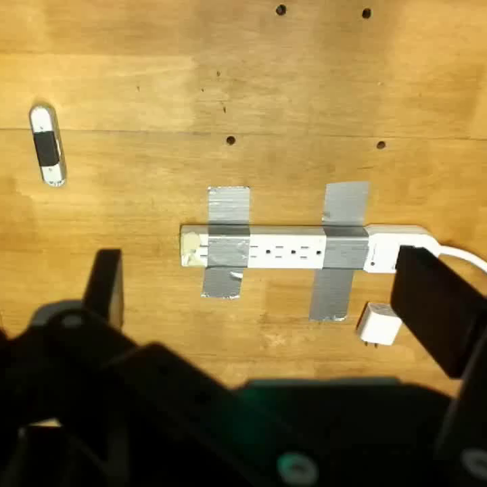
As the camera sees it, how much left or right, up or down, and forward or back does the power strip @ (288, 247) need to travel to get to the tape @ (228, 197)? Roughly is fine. left: 7 cm, up: 6 cm, forward: 0 cm
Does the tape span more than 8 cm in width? no
